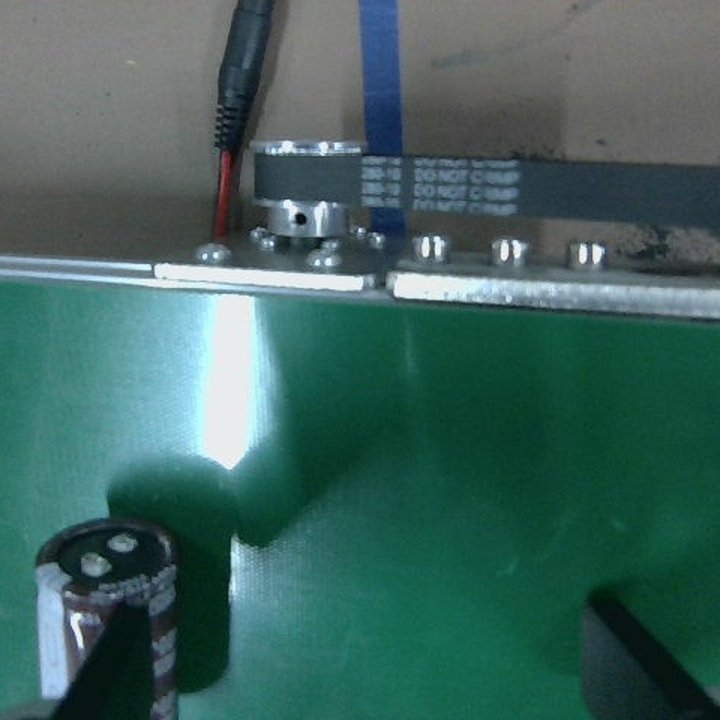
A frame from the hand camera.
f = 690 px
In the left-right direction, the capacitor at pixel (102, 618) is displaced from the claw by 53 millimeters to the left.
